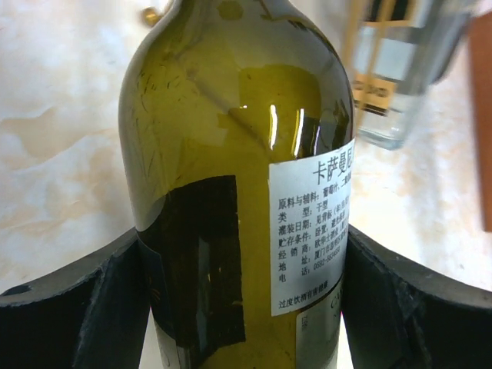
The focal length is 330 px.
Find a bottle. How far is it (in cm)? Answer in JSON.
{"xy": [237, 104], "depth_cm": 7.7}
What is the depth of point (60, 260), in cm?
19.3
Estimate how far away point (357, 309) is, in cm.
11.0
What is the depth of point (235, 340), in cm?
9.1
